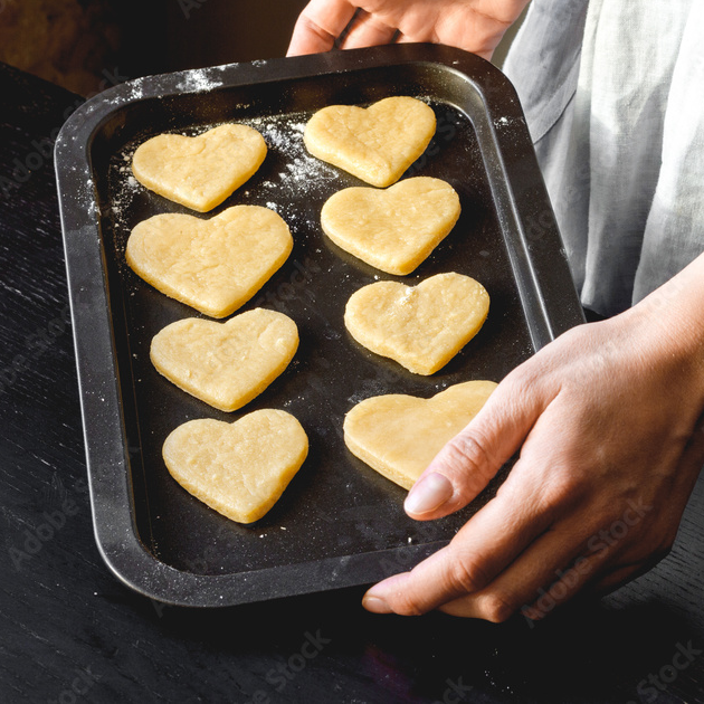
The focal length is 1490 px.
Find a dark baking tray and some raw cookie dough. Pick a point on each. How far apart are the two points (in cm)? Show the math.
Dark baking tray: at (311, 291), depth ≈ 63.3 cm
Raw cookie dough: at (210, 256), depth ≈ 63.5 cm
Offset across the image ≈ 4.5 cm
Depth offset = 63.5 - 63.3 = 0.2 cm
Total distance = √(offset across the image² + depth offset²) = √(4.5² + 0.2²) = 4.5 cm
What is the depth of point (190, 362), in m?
0.59
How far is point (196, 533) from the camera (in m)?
0.55
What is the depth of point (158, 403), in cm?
58.8
